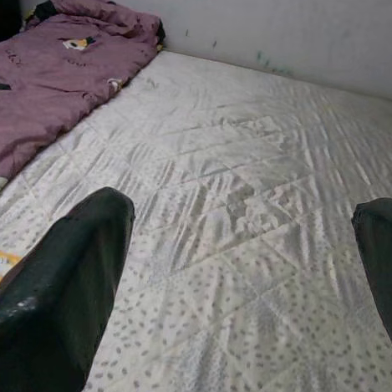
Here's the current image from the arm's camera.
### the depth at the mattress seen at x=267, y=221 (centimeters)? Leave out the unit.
65.6

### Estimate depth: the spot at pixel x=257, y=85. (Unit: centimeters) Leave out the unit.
127.1

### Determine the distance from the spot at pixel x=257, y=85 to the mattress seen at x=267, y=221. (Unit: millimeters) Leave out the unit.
778

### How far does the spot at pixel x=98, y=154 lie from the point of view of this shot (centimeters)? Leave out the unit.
75.1

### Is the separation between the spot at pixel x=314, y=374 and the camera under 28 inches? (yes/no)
Yes.

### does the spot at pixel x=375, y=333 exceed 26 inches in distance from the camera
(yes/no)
No.

